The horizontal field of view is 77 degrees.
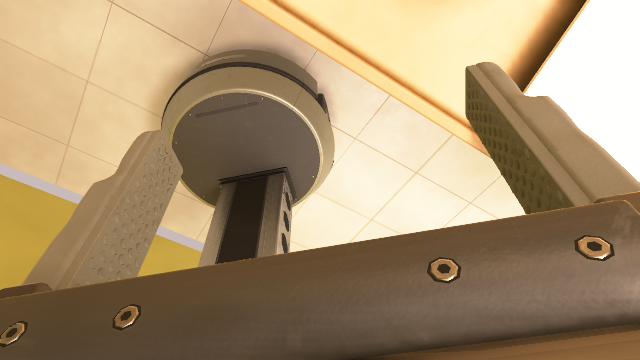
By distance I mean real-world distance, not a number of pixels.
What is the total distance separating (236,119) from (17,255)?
3.166 ft

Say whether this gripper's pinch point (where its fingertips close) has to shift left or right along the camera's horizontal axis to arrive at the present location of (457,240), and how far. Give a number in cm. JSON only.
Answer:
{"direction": "right", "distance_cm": 2.4}

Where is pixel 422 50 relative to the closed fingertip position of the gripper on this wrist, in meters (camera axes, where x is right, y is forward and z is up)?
(0.103, 0.244, 0.105)

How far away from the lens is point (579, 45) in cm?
38.8

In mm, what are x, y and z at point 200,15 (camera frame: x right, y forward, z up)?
(-368, 1245, 506)

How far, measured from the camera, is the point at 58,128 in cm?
147.7

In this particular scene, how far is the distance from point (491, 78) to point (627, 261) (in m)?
0.085

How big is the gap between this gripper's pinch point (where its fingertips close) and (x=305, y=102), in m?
1.056

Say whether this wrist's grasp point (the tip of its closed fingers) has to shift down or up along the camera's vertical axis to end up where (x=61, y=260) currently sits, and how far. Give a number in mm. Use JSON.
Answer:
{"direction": "down", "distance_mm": 42}

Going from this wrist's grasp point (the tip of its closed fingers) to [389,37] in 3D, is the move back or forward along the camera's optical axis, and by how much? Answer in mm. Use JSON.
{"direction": "forward", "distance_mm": 236}

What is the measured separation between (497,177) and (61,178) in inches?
68.89

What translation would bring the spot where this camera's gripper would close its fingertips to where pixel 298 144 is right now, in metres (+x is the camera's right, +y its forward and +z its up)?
(-0.063, 1.080, 0.086)

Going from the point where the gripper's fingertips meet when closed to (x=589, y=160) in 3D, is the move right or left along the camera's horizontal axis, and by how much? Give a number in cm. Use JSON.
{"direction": "right", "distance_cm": 6.1}

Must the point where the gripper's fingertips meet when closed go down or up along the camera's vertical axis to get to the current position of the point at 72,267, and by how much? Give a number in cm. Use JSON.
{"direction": "down", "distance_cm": 4.3}

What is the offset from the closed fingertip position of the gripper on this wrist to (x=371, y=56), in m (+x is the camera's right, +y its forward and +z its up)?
(0.053, 0.248, 0.100)

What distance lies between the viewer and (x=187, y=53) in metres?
1.316

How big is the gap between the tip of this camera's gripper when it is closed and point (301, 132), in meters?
1.063

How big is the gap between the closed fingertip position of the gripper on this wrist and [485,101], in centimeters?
6.0

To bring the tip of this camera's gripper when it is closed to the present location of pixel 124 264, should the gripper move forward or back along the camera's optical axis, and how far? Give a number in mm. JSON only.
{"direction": "back", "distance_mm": 36}

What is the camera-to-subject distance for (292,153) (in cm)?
125.1
